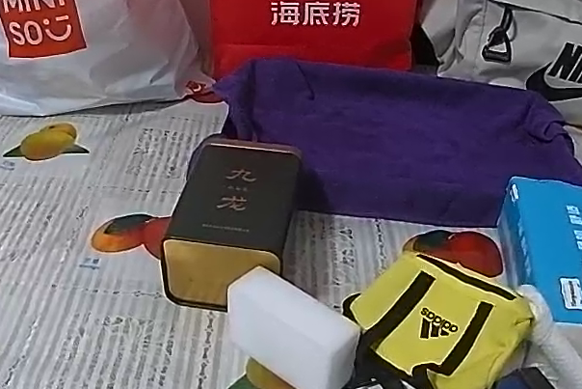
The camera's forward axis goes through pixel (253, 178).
Operator: x, y, z in cm of the blue tissue pack relative to the camera (x right, y down, z forward)?
Robot: (21.9, 4.3, 35.4)
Operator: x, y, z in cm of the yellow pouch relative to the camera (x right, y down, z forward)?
Robot: (11.5, 7.5, 33.3)
